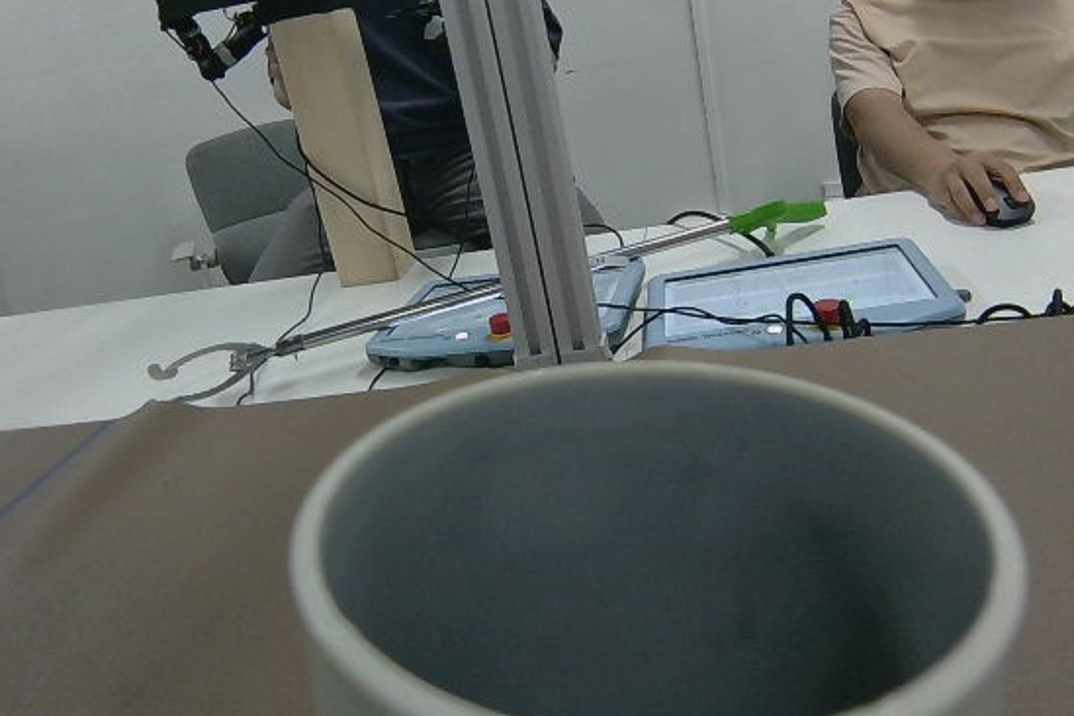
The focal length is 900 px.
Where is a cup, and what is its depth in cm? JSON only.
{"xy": [589, 542], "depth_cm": 14.9}
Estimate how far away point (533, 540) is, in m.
0.14
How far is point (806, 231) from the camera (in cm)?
119.4
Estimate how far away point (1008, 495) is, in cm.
45.3
